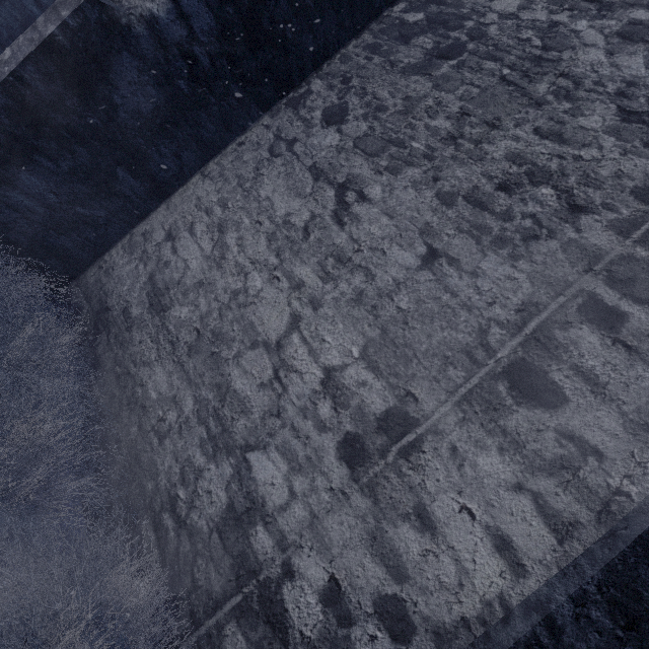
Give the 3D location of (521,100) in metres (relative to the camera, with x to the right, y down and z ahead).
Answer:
(1.34, -1.52, 2.20)

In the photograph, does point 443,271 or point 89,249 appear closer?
point 443,271

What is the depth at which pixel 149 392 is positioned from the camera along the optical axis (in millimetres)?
2367

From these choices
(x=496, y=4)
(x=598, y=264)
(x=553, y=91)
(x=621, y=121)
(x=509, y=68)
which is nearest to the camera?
(x=598, y=264)

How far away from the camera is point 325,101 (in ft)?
9.45

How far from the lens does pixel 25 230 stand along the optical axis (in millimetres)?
2678

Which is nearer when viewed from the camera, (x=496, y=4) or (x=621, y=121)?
(x=621, y=121)

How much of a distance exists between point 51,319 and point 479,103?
364 centimetres

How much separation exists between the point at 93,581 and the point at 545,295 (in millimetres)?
2791

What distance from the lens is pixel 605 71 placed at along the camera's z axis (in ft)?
6.80

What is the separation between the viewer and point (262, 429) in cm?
198

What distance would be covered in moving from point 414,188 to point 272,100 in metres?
1.82

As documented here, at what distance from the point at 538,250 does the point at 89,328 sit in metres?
3.44

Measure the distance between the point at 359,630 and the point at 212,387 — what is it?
1518 mm

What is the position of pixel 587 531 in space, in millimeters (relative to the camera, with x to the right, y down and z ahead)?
(1093, 861, 1348)

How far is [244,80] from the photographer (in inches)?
111

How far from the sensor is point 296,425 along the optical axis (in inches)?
75.5

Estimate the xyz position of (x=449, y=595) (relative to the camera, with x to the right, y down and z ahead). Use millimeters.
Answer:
(548, 1187, 1420)

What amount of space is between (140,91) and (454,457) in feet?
10.9

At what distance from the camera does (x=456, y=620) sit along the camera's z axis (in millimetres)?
1385

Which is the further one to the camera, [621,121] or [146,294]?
[146,294]

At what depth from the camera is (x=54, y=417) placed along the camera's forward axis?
228 cm

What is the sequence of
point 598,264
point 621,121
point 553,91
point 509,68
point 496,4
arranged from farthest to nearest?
point 496,4, point 509,68, point 553,91, point 621,121, point 598,264
